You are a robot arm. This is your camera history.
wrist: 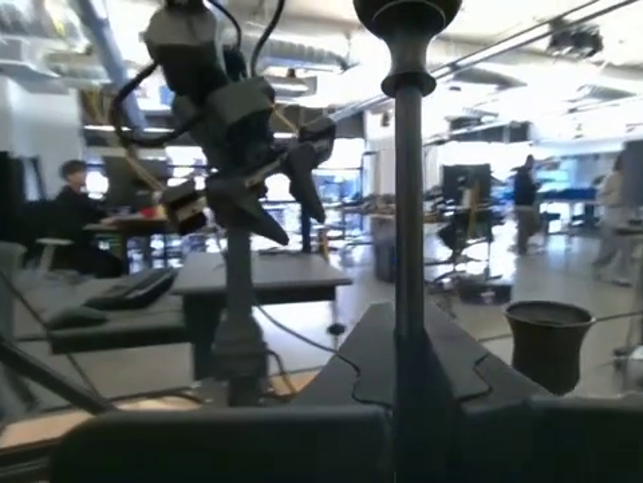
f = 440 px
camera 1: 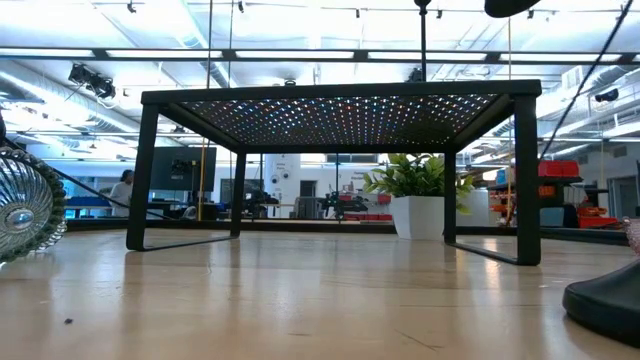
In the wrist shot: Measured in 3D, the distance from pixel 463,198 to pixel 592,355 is 2.37 m.
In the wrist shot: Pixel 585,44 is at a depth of 4.86 m.
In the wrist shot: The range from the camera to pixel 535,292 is 4.40 m.
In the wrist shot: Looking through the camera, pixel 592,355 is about 3.00 m away.
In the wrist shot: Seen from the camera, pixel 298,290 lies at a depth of 1.15 m.
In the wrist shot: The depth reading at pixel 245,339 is 0.69 m.
